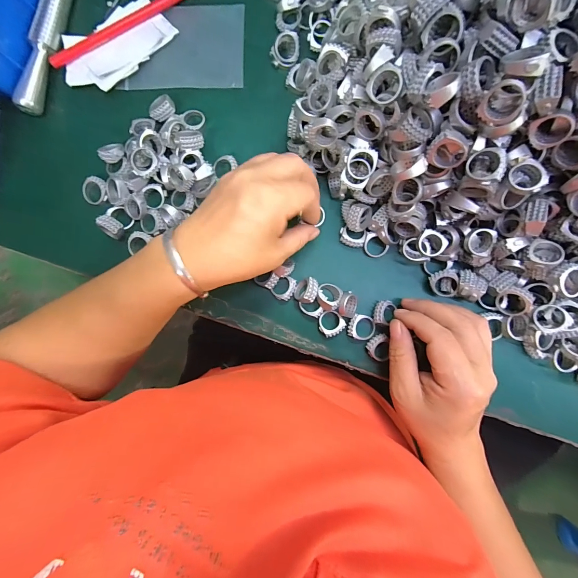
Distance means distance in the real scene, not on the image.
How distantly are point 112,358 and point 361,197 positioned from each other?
9.39 inches

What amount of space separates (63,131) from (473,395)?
0.43 meters

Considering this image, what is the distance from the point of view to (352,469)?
0.20 metres

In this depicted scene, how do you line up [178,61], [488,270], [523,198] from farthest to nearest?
1. [178,61]
2. [488,270]
3. [523,198]

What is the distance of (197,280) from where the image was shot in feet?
0.67

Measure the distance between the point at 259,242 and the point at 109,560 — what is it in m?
0.17

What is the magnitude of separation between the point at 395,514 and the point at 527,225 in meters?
0.22

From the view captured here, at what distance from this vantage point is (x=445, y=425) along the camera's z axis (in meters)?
0.22

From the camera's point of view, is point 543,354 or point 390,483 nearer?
point 390,483

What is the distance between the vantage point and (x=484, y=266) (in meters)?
0.26

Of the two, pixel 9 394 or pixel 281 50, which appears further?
pixel 281 50

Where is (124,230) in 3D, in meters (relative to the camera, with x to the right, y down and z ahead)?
(-0.154, -0.055, 0.281)

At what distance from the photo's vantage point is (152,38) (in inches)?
11.02

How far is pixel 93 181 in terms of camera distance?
0.918ft

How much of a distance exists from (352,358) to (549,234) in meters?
0.19

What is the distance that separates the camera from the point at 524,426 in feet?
0.90

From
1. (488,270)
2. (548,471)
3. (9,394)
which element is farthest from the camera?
(548,471)

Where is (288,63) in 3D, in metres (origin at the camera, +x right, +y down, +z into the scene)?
(-0.001, -0.209, 0.278)

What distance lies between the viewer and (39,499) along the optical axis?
0.377 ft

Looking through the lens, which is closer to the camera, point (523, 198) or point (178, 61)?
point (523, 198)

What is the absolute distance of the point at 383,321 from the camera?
0.26 m

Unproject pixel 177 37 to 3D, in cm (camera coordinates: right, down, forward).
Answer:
(-10.6, -24.0, 28.4)

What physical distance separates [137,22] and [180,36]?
0.135 feet
